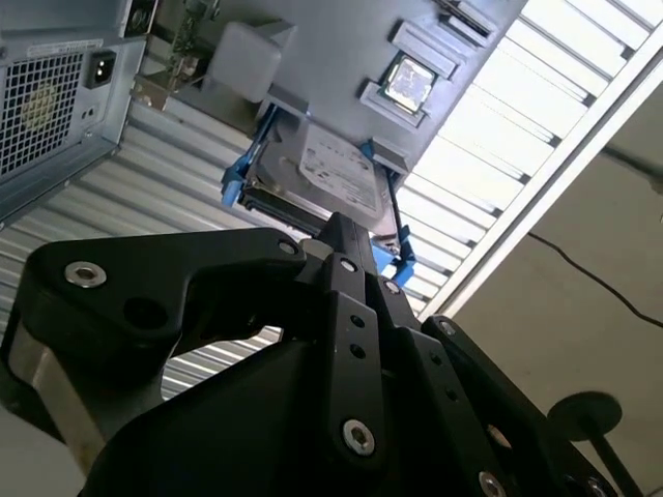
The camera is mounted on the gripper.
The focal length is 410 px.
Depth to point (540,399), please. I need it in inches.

68.5 in.

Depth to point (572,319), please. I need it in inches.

58.8 in.

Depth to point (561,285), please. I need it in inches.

55.5 in.

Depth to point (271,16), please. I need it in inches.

11.9 in.

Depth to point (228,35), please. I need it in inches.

7.4 in.

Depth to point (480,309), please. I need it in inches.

58.1 in.

